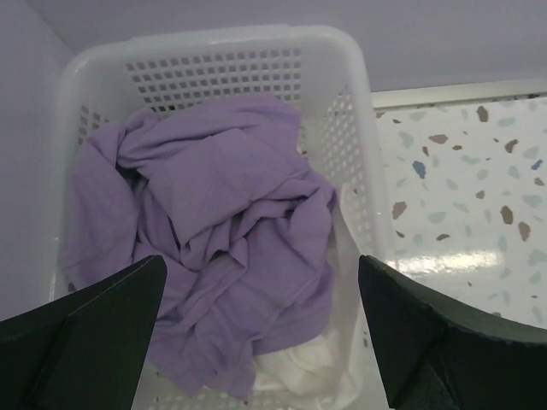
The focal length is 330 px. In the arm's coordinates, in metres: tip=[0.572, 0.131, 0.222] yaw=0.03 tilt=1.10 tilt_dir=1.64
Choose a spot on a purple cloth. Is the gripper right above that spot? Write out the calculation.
Purple cloth: at (225, 201)
Spot straight below the gripper: (275, 276)
Offset right in the picture ≈ -0.039 m
Offset up in the picture ≈ 0.057 m
Picture right, in the arm's axes = (cos(yaw), sin(yaw)) = (cos(0.03), sin(0.03)) = (1.000, 0.030)
Picture up, in the arm's axes = (-sin(yaw), cos(yaw)) = (-0.030, 1.000)
Move = offset right × picture right + offset up × picture up = -0.039 × (1.000, 0.030) + 0.057 × (-0.030, 1.000) = (-0.041, 0.056) m
New position = tip + move = (0.572, 0.131) + (-0.041, 0.056) = (0.531, 0.187) m
Length of the move = √((-0.041)² + 0.056²) = 0.069 m
Lined up (within 0.02 m)? 0.069 ≥ 0.02, so no
